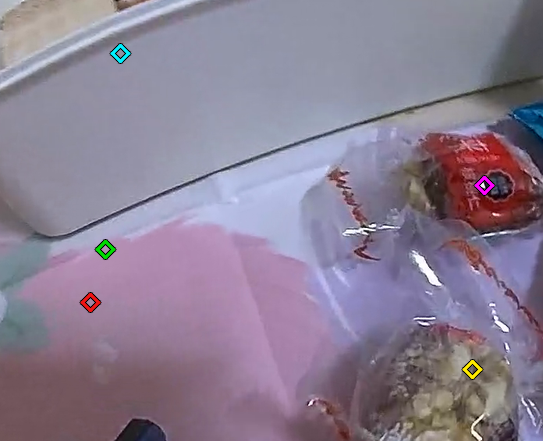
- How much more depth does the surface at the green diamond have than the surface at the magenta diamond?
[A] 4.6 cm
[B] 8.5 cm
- A
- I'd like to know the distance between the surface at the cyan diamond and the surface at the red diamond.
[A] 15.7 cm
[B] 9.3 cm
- B
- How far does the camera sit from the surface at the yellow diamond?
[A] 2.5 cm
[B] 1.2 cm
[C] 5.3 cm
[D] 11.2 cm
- D
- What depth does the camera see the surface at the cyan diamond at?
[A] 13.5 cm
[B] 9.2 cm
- A
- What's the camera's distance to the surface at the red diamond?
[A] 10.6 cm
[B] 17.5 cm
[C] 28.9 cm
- B
